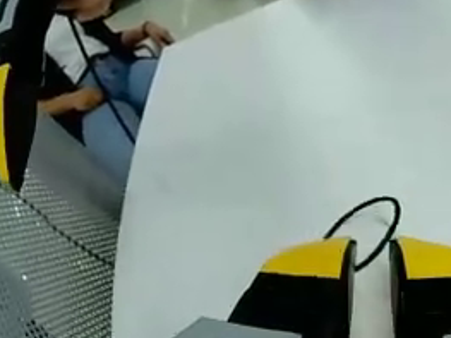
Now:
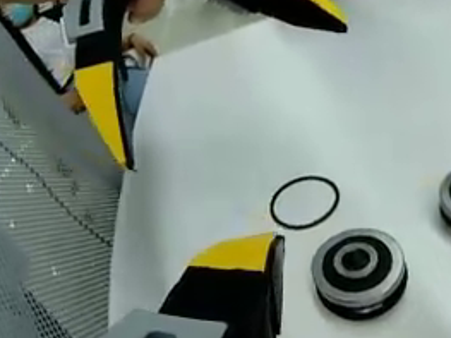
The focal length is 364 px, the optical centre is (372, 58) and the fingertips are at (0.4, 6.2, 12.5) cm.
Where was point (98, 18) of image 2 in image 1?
[10, 15]
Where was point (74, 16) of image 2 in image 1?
out of view
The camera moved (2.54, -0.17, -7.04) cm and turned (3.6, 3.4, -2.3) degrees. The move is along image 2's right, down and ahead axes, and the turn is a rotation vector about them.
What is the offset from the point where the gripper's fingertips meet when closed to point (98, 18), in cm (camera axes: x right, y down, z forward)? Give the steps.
Match in image 1: (10, 15)
Lens distortion: too large to triangulate
Estimated depth ≈ 14.3 cm
Right of the camera ≈ -13.6 cm
Down from the camera ≈ -2.0 cm
From the fingertips = (right, down, depth) - fingertips = (-13.6, -2.0, 14.3) - (0.4, 6.2, 12.5) = (-14.0, -8.2, 1.8) cm
If I closed now, would that point be between the fingertips? no
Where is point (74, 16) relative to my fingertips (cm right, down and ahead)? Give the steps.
Match in image 1: out of view, so can't triangulate
Estimated depth ≈ 14.1 cm
Right of the camera ≈ -15.4 cm
Down from the camera ≈ -2.2 cm
From the fingertips = (right, down, depth) - fingertips = (-15.4, -2.2, 14.1) - (0.4, 6.2, 12.5) = (-15.8, -8.4, 1.6) cm
If I closed now, would that point be between the fingertips? no
